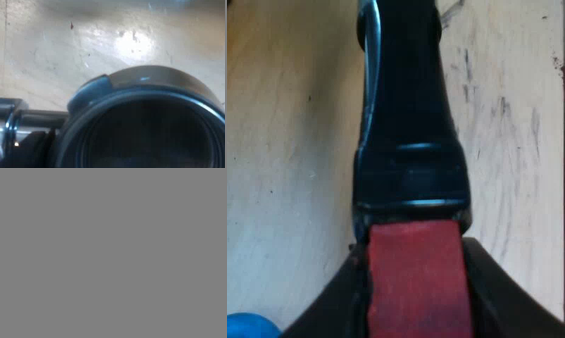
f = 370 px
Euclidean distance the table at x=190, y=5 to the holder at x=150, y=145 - 14.0 centimetres
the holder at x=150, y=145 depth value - 13.1 centimetres
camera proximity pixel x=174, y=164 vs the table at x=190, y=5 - pixel x=174, y=164
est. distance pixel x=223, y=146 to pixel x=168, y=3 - 14.9 centimetres
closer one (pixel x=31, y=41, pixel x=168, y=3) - pixel x=168, y=3
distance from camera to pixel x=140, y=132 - 13.0 centimetres
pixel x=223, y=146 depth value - 11.9 centimetres
